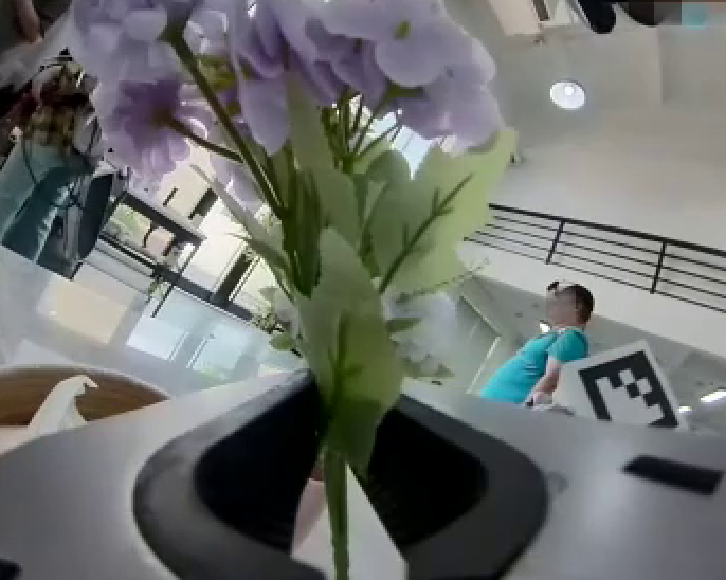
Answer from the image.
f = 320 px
I need to know: is pixel <625, 172> over 2 metres from the camera? Yes or no?
yes
distance from camera to pixel <616, 210>?
4.24 metres
What's farther from the viewpoint: pixel <227, 263> or pixel <542, 231>?
pixel <542, 231>
Checking: how far is pixel <542, 231> from pixel <227, 263>?
4.91 metres
between pixel <604, 204> and pixel <515, 216> which is further from camera
pixel <515, 216>
How far back from the lens is pixel <534, 121>?
5.43 metres
